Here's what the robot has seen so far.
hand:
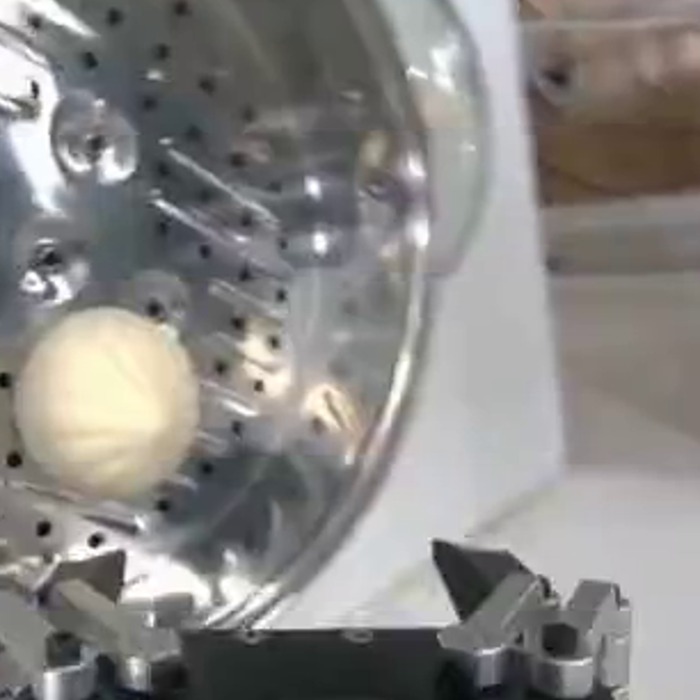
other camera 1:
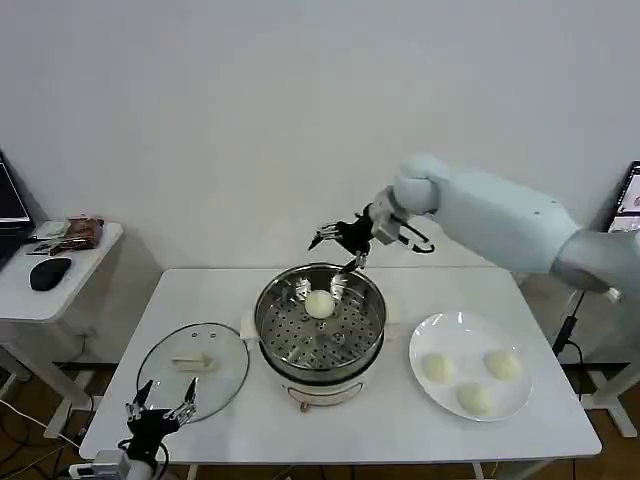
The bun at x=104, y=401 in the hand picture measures 71 mm across.
